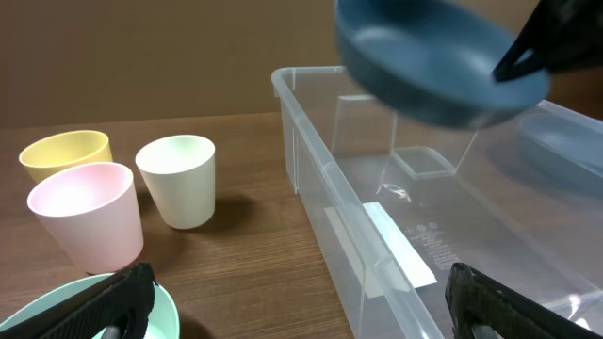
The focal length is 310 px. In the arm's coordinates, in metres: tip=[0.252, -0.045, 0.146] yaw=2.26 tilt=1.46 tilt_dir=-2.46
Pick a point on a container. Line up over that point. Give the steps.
Container: pixel (428, 197)
Where the gripper would land: below the picture
Offset right in the picture ≈ 0.169 m
Offset up in the picture ≈ 0.251 m
Picture right, in the arm's axes = (cos(yaw), sin(yaw)) = (cos(2.26), sin(2.26)) = (-0.636, 0.772)
Picture up, in the arm's axes = (-sin(yaw), cos(yaw)) = (-0.772, -0.636)
Move = offset right × picture right + offset up × picture up = 0.169 × (-0.636, 0.772) + 0.251 × (-0.772, -0.636) = (-0.301, -0.029) m
Goal = tip + move = (0.252, -0.045) + (-0.301, -0.029) = (-0.049, -0.074) m
Length of the move = √((-0.301)² + (-0.029)²) = 0.302 m
Lined up before moving (within 0.02 m)? 0.302 ≥ 0.02, so no
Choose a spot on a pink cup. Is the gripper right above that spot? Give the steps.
Pink cup: pixel (82, 202)
Where the gripper would land: below the picture
Offset right in the picture ≈ -0.200 m
Offset up in the picture ≈ 0.160 m
Picture right, in the arm's axes = (cos(yaw), sin(yaw)) = (cos(2.26), sin(2.26)) = (-0.636, 0.772)
Picture up, in the arm's axes = (-sin(yaw), cos(yaw)) = (-0.772, -0.636)
Move = offset right × picture right + offset up × picture up = -0.200 × (-0.636, 0.772) + 0.160 × (-0.772, -0.636) = (0.004, -0.256) m
Goal = tip + move = (0.252, -0.045) + (0.004, -0.256) = (0.256, -0.301) m
Length of the move = √(0.004² + (-0.256)²) = 0.256 m
Lined up (within 0.02 m)? 0.256 ≥ 0.02, so no
